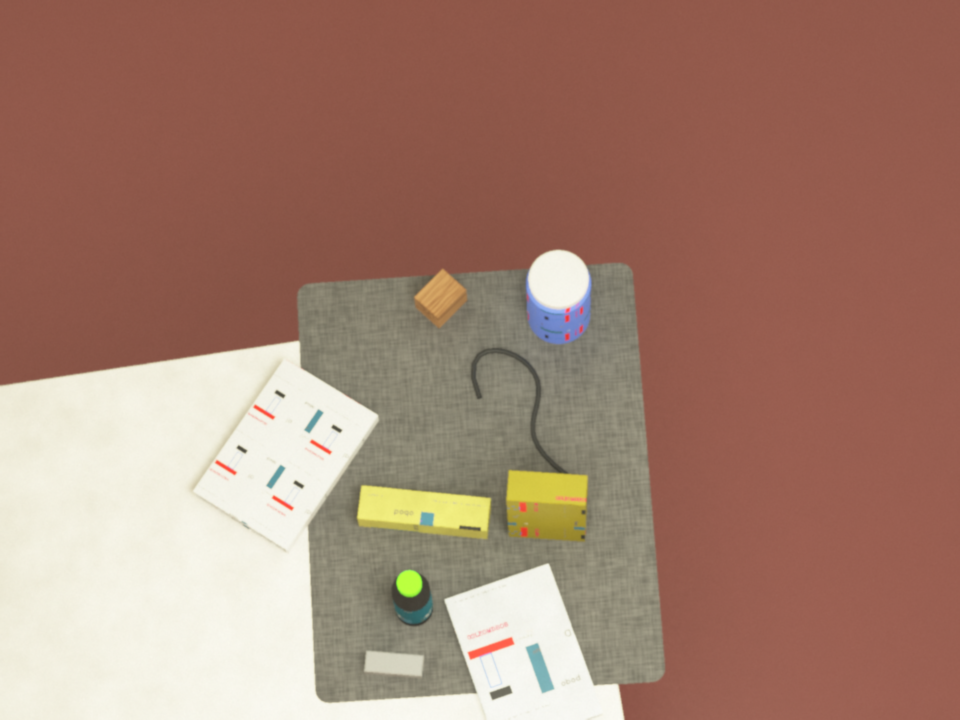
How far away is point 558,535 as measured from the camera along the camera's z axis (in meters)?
3.92

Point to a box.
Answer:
(547, 505)

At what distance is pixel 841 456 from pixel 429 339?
107.4 cm

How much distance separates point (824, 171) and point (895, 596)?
0.72 m

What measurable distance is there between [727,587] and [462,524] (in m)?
1.00

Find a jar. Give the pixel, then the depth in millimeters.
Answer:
(558, 297), 3893 millimeters

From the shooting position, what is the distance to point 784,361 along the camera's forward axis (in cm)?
493.0

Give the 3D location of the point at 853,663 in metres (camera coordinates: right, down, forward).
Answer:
(0.582, 0.473, 4.773)

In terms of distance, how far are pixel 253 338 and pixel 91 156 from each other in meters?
0.42

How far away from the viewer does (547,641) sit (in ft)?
12.76

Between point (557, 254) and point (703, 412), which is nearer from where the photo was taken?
point (557, 254)

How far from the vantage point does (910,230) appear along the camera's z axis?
499.4 centimetres

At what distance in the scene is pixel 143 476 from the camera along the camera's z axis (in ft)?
13.09

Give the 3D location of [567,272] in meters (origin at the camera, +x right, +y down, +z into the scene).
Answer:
(0.112, -0.112, 3.903)

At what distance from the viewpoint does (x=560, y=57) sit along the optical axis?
510.7cm

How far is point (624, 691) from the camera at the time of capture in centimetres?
476.9

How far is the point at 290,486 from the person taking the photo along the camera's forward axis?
3955mm

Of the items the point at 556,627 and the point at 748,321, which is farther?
the point at 748,321
